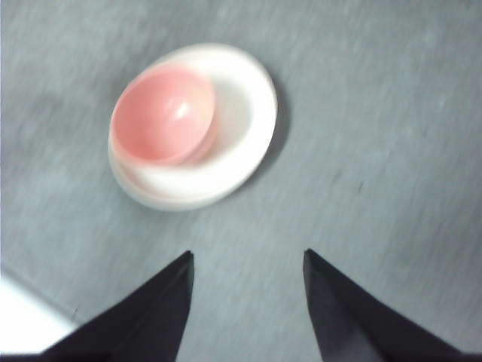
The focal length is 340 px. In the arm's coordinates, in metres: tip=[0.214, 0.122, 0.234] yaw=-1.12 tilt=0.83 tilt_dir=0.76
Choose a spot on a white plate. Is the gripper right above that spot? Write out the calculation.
White plate: pixel (246, 107)
Where the gripper would land: (318, 302)
Gap right in the image ~ -0.062 m
Gap up in the image ~ 0.207 m
Image right, in the arm's axes = (cos(yaw), sin(yaw)) = (cos(-1.12), sin(-1.12)) = (0.436, -0.900)
Image up, in the arm's axes = (-sin(yaw), cos(yaw)) = (0.900, 0.436)
Move = gap right * image right + gap up * image up = -0.062 * (0.436, -0.900) + 0.207 * (0.900, 0.436) = (0.159, 0.146) m
Goal = tip + move = (0.214, 0.122) + (0.159, 0.146) = (0.373, 0.268) m
Distance to move = sqrt(0.159**2 + 0.146**2) = 0.216 m
Lined up (within 0.02 m)? 0.216 >= 0.02, so no
